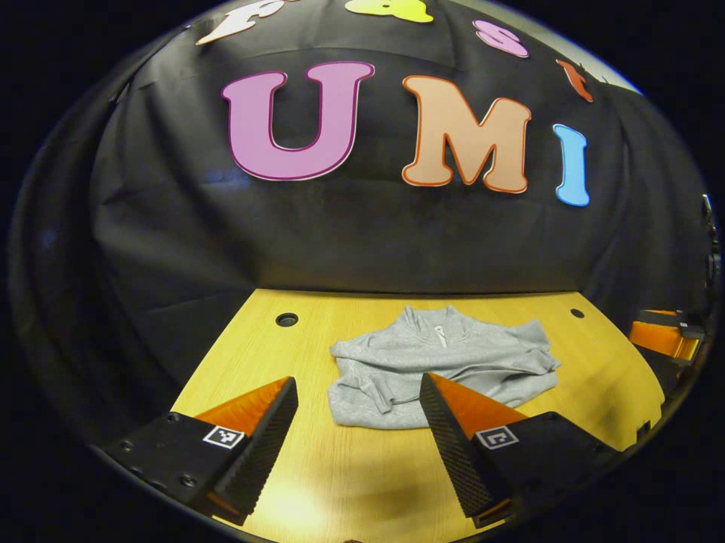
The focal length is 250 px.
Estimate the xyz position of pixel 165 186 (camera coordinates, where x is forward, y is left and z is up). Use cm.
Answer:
(40.0, 47.0, 23.5)

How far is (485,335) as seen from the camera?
1.515ft

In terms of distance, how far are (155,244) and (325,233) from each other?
0.446 m

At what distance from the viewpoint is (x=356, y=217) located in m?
0.502

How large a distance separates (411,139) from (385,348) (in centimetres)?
46.8

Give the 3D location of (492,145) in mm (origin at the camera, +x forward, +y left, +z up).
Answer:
(399, -281, 312)

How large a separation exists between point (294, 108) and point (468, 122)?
35.4 centimetres

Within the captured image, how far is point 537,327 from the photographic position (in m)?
0.383

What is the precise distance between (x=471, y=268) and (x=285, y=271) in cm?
46.7

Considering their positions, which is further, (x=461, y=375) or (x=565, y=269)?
(x=565, y=269)

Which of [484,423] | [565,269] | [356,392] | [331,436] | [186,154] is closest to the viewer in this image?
[484,423]

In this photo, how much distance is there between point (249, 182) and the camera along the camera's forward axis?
1.479 ft

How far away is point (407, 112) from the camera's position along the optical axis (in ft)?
1.219

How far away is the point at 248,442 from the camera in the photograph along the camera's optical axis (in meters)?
0.066

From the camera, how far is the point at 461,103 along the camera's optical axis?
351mm

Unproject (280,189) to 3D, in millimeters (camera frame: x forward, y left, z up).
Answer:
(466, 173, 198)

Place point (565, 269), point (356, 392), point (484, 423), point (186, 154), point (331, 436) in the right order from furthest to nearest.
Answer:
point (565, 269) → point (186, 154) → point (356, 392) → point (331, 436) → point (484, 423)

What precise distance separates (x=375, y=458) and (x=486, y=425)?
0.256 metres

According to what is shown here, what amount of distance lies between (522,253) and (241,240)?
2.345ft

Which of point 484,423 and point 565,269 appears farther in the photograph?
point 565,269

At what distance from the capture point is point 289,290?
0.628 meters

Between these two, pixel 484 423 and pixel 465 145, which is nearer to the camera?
pixel 484 423

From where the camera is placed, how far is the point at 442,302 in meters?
0.601
